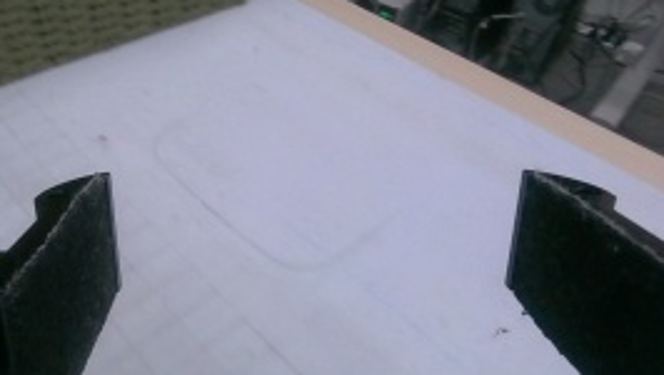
The distance between the lens and the surface at <657, 268> is 7.6 cm.
The distance between the lens and the surface at <126, 103> is 35.8 cm.
The distance between the lens and the surface at <498, 288> is 29.1 cm.
The distance between the lens and the surface at <502, 61> is 173.9 cm.
The distance between the lens and the surface at <590, 296> is 8.9 cm.
The distance between the lens and the surface at <435, 371> is 25.1 cm.
Straight-line distance, the surface at <498, 288> to the surface at <657, 268>: 22.4 cm.
